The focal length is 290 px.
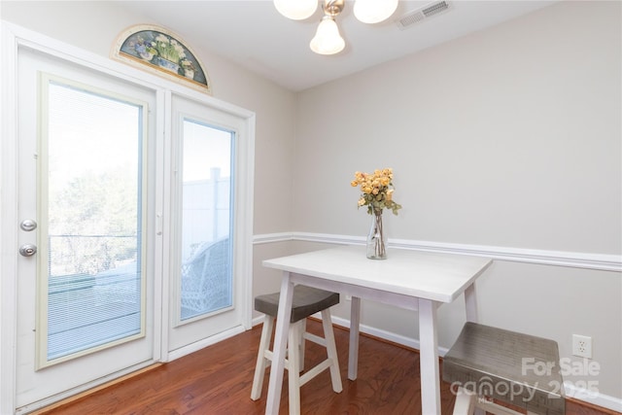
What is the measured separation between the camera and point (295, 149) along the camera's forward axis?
10.3 ft

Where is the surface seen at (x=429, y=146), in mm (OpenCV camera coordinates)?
(929, -482, 2248)

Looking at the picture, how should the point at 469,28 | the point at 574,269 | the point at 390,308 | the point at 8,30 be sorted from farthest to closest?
the point at 390,308 → the point at 469,28 → the point at 574,269 → the point at 8,30

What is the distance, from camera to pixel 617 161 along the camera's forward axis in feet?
5.22

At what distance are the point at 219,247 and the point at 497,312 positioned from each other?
2167mm

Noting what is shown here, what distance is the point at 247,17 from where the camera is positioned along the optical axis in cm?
192

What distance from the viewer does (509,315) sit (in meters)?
1.91

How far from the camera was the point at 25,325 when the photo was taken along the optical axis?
5.00 ft

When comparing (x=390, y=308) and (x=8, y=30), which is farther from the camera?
(x=390, y=308)

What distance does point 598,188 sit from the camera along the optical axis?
164 cm

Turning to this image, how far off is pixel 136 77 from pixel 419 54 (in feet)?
6.88

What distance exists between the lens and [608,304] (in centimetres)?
162

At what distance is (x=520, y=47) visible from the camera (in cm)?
188

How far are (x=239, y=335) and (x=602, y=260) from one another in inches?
102

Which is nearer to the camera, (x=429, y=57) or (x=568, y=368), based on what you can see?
(x=568, y=368)

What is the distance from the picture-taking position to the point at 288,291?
4.61ft

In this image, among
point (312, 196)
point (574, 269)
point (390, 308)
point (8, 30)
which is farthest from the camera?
point (312, 196)

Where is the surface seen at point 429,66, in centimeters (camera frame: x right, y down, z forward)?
(93, -111, 225)

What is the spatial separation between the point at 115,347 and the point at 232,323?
0.92 metres

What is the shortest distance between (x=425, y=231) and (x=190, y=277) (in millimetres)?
1899

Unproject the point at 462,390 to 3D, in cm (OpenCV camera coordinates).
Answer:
(54, 65, 102)

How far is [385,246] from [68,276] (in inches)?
73.0

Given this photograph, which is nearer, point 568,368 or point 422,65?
point 568,368
